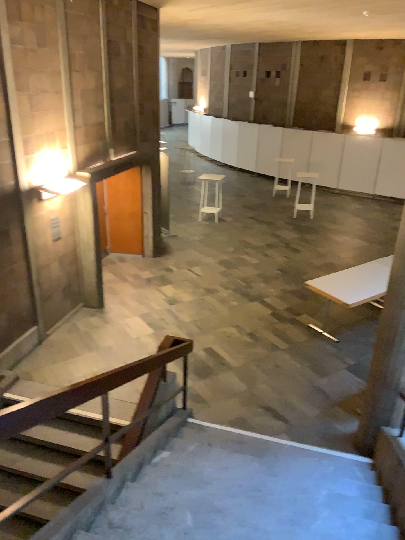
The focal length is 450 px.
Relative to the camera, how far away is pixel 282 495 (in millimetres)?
3346

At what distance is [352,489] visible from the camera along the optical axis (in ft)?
11.8

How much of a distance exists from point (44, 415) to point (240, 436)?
2801mm

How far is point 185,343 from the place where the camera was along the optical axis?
418 centimetres

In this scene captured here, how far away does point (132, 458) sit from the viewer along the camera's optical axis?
350cm

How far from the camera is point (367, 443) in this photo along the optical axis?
4.48m

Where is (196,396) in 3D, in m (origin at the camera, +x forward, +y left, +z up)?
(4.99, 0.06, -1.48)

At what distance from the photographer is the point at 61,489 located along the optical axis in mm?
2811

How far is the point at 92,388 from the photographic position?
2.60 meters

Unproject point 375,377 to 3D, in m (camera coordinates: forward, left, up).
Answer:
(4.34, -1.69, -1.10)

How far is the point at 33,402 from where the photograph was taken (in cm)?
208

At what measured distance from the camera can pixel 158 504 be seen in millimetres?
2902

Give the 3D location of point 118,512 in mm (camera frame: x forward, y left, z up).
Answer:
(2730, 511, -1521)

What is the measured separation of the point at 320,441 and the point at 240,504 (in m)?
2.04

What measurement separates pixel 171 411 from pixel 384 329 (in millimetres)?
2278
